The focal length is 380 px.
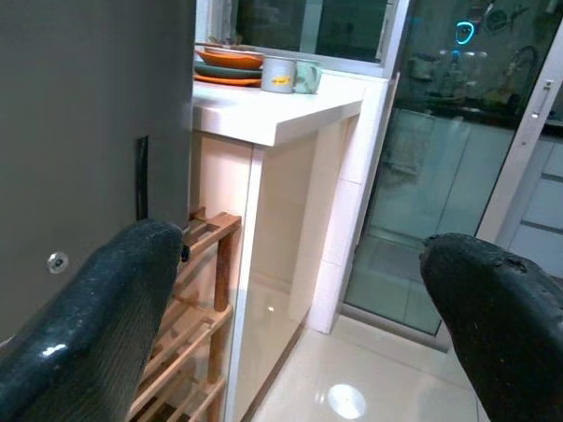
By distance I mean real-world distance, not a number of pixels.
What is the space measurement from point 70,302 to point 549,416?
0.268ft

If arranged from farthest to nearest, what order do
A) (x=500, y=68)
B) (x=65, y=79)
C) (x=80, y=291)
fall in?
(x=500, y=68), (x=65, y=79), (x=80, y=291)

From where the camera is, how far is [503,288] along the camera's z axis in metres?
0.071

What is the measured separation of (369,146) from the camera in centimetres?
103.8

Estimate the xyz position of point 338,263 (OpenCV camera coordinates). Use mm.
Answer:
(173, 160, 1158)

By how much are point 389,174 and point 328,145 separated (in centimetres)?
40.3

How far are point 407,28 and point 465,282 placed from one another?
1.091m

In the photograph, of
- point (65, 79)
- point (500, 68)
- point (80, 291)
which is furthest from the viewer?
point (500, 68)

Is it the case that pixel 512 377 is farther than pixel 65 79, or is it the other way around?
pixel 65 79

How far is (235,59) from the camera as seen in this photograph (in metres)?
0.891

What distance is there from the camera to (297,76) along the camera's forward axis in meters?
0.938

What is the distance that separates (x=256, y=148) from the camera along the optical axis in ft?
1.828

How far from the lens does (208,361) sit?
72.8 centimetres

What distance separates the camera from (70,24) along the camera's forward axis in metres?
0.274

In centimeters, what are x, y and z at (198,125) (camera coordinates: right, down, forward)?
(-12.5, -12.8, 56.2)

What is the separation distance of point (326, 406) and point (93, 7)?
1055 mm

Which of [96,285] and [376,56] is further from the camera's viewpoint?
[376,56]

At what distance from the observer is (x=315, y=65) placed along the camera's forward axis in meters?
0.947

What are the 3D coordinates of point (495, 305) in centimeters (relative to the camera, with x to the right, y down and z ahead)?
(4.1, 1.8, 7.4)

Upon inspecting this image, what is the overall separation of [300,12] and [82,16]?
92.7 centimetres

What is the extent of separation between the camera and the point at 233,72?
0.902m

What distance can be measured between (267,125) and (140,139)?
202 mm

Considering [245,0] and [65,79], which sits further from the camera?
[245,0]
